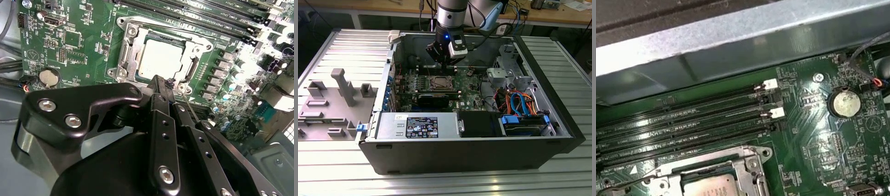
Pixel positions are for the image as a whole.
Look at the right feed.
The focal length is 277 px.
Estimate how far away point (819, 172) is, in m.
0.209
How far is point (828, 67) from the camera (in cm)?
20.9
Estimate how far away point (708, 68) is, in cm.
16.1
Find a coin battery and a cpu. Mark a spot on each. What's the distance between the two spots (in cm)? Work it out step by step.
Coin battery: pixel (845, 103), depth ≈ 20.2 cm
Cpu: pixel (708, 189), depth ≈ 20.4 cm
Offset across the image ≈ 11.9 cm
Depth offset = 20.4 - 20.2 = 0.2 cm
Total distance = √(offset across the image² + depth offset²) = √(11.9² + 0.2²) = 11.9 cm
